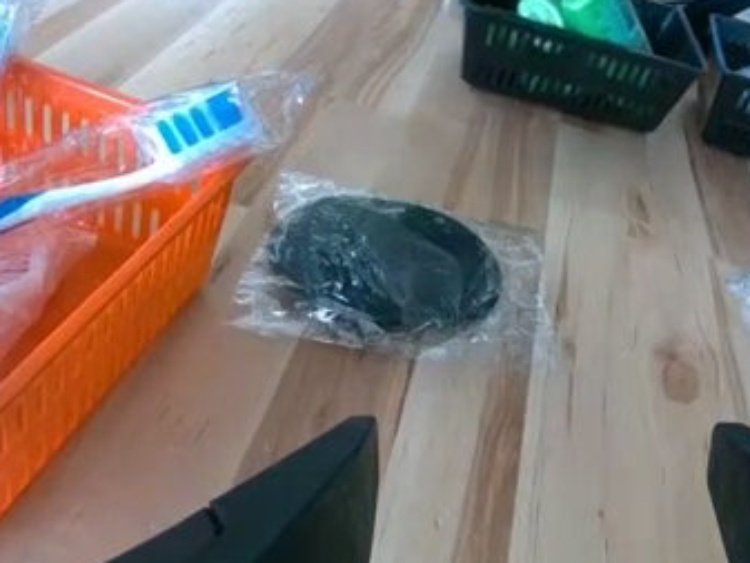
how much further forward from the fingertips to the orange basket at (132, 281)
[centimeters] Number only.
9.4
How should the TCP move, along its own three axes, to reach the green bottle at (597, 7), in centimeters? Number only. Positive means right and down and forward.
(6.0, -9.6, 38.5)
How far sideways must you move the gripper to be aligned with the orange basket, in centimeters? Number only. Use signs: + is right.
-10.6
